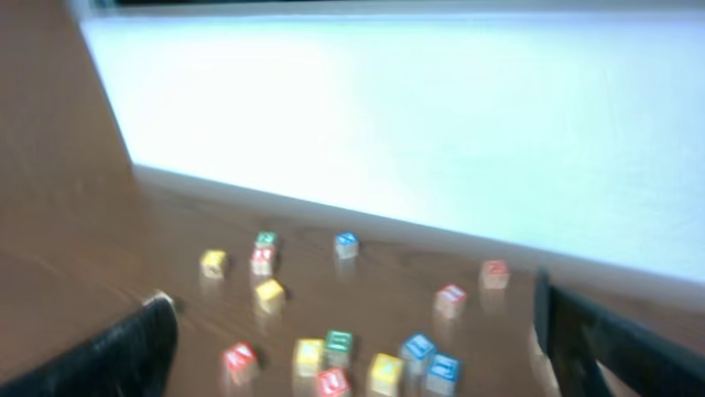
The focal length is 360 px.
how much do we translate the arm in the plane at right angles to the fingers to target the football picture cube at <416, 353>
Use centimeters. Right by 7.7 centimetres / down by 26.6 centimetres.
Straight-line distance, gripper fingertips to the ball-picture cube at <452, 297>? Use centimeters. 42.4 centimetres.
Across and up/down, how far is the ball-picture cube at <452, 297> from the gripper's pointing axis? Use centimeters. Right by 13.7 centimetres / down by 25.2 centimetres.
